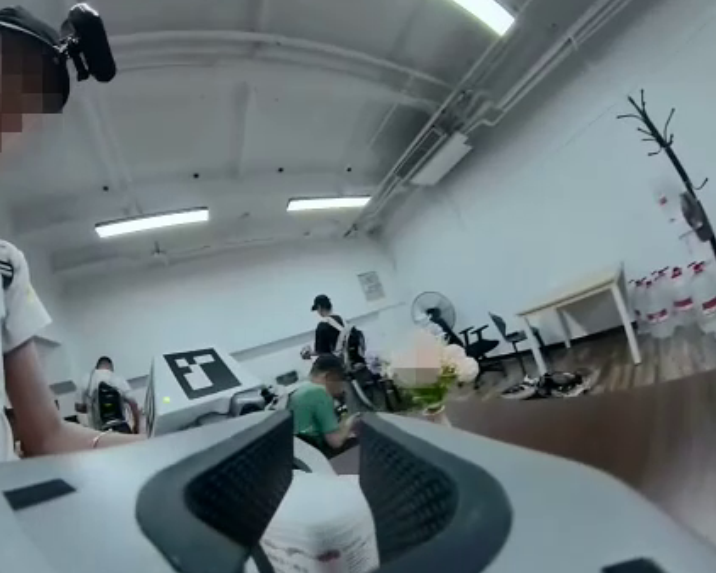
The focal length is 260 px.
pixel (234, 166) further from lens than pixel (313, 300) no
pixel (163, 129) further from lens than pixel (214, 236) no
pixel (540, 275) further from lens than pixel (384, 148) no
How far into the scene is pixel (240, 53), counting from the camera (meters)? 1.49 meters
